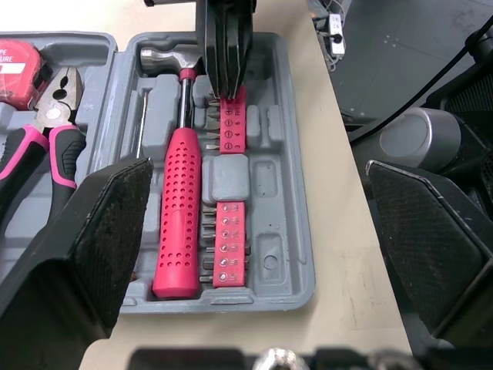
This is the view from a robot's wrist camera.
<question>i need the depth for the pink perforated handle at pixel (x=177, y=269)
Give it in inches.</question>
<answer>6.2 in</answer>
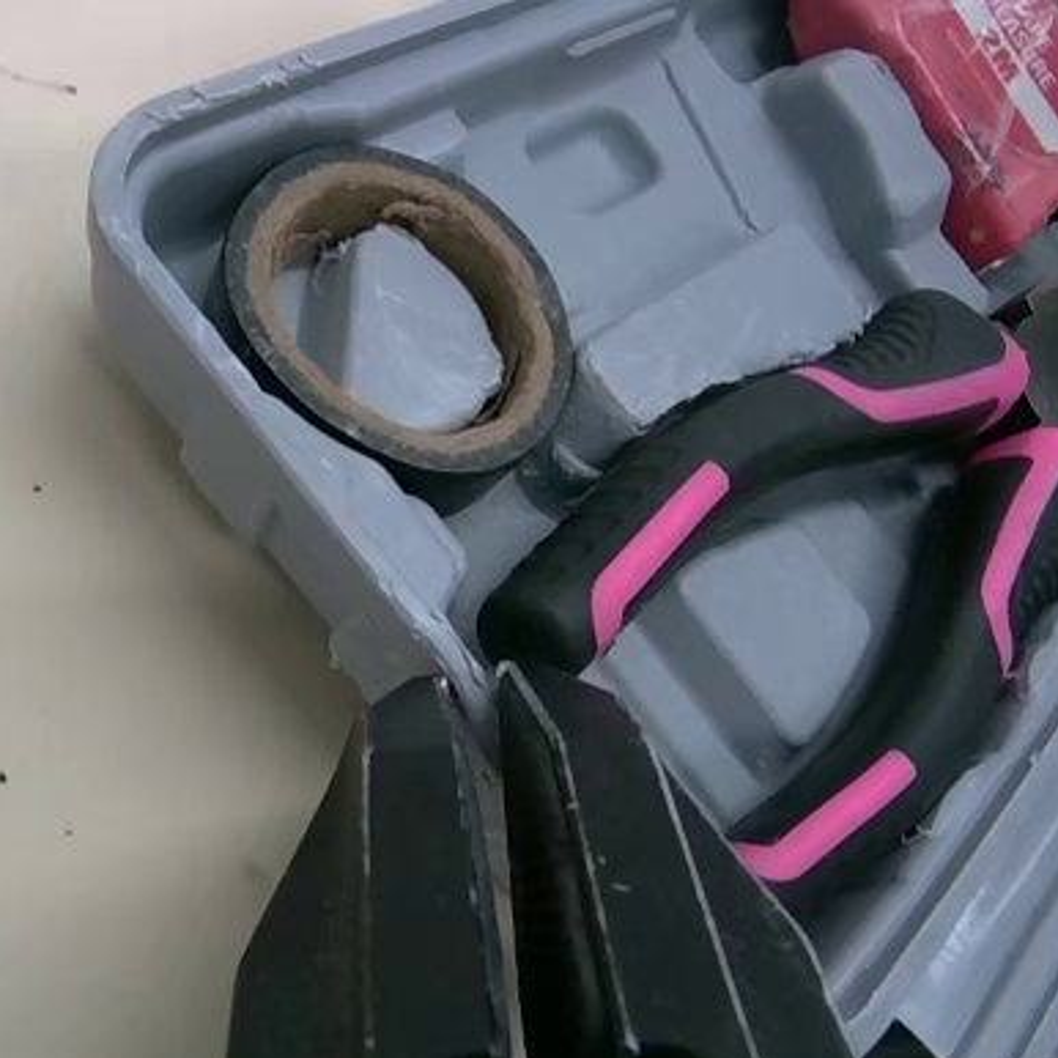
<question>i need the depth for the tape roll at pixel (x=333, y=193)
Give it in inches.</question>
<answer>4.5 in</answer>
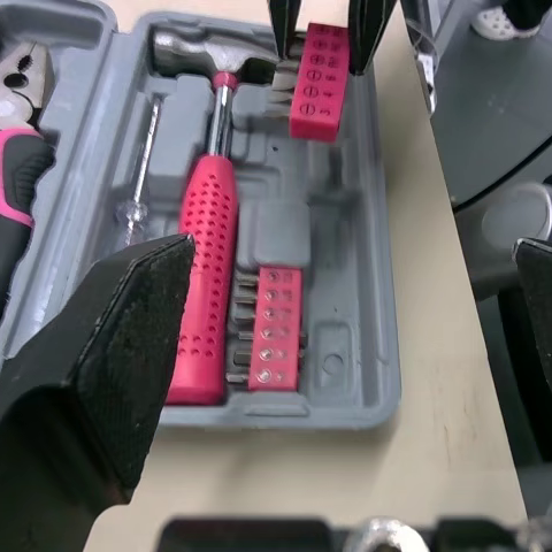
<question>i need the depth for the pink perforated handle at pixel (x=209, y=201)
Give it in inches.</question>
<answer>7.1 in</answer>
